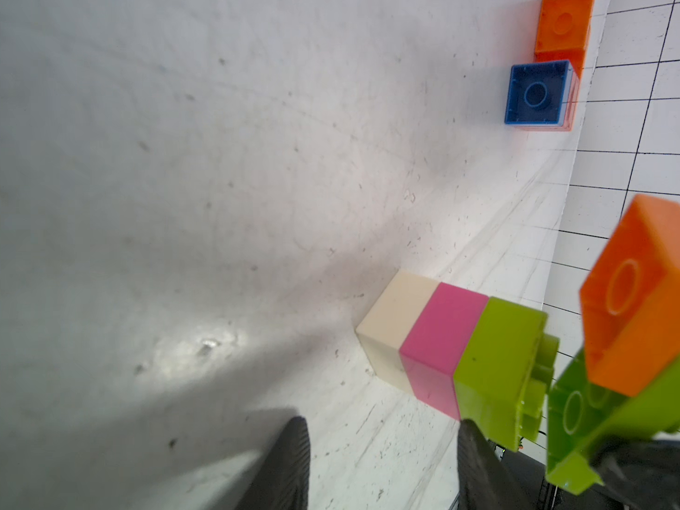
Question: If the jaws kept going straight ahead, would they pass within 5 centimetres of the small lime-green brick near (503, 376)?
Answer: Yes

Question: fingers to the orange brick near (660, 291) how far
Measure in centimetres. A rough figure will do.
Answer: Around 8 centimetres

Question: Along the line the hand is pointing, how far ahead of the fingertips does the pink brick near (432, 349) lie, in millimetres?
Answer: Around 16 millimetres

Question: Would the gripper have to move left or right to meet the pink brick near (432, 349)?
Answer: Right

